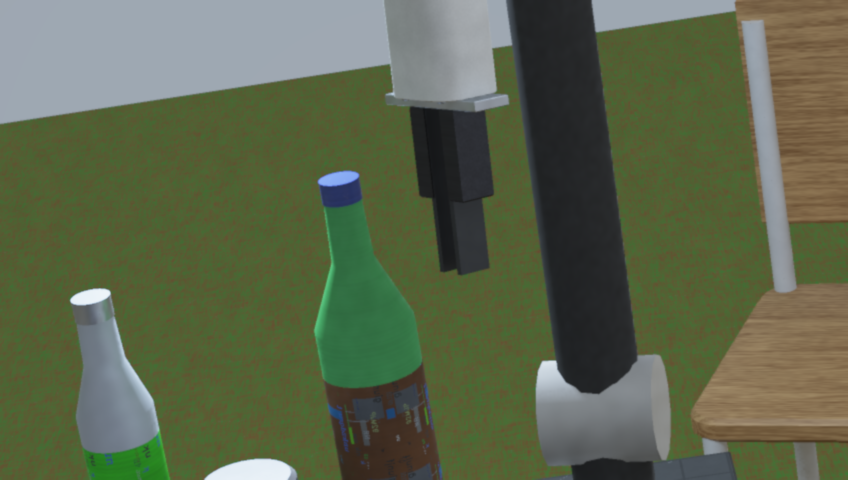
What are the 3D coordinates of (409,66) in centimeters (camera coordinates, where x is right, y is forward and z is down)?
(-0.8, 153.1, -9.9)

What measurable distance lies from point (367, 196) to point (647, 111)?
0.669m

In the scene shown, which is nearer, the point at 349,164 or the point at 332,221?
the point at 332,221

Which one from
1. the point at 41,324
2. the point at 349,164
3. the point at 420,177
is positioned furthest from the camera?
the point at 349,164

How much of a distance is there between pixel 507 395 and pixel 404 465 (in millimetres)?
2448

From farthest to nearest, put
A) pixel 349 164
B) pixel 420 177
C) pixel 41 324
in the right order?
pixel 349 164, pixel 41 324, pixel 420 177

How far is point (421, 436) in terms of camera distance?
2016mm

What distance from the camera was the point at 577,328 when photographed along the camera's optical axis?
6.195 feet

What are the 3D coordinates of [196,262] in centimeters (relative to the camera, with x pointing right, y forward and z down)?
(-45.0, 532.8, 4.5)

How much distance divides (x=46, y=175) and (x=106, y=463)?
13.331 feet

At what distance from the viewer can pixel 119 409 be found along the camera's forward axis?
203.1cm

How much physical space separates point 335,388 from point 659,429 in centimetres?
25.1

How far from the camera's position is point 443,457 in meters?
4.261

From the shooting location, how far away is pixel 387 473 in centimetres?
201.1

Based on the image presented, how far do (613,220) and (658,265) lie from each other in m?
3.044

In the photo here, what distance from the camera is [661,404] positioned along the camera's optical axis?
192.6 cm

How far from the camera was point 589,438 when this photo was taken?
1.902 meters

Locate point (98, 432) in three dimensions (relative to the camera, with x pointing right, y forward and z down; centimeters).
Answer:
(-24.6, 203.4, 14.6)

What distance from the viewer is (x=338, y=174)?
1982mm

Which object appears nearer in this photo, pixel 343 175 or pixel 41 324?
pixel 343 175

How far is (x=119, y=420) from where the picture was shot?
6.662ft

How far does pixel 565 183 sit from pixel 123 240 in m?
3.741

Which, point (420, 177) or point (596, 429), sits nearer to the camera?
point (420, 177)
